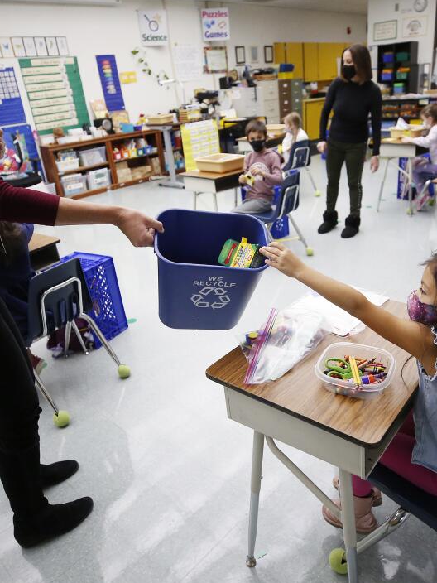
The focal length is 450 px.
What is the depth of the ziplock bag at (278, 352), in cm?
136.9
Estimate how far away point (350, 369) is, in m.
1.25
